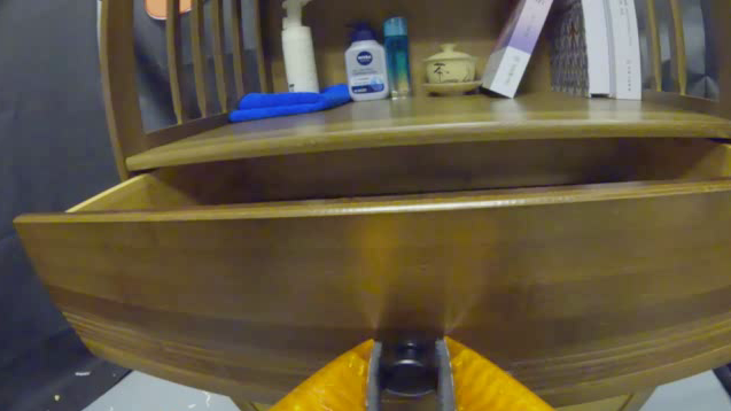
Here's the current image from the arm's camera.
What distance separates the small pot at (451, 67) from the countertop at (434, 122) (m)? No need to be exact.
about 0.27 m

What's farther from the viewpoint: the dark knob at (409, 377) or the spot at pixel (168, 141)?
the spot at pixel (168, 141)

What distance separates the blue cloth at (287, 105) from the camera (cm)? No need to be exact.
about 45 cm

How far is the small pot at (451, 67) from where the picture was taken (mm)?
about 451 mm

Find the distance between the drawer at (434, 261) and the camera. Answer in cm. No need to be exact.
about 12 cm

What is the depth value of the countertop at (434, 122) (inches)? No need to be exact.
about 9 in

